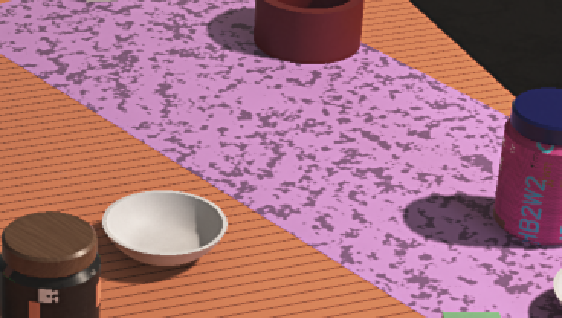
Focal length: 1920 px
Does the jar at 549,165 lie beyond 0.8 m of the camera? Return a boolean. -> True
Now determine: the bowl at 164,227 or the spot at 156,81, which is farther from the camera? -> The spot at 156,81.
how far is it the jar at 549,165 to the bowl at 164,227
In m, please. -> 0.28 m.
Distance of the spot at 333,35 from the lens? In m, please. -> 1.65 m.
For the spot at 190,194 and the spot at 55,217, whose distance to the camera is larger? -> The spot at 190,194.
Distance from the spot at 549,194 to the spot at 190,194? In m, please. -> 0.26 m.
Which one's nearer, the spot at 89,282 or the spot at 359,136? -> The spot at 89,282.
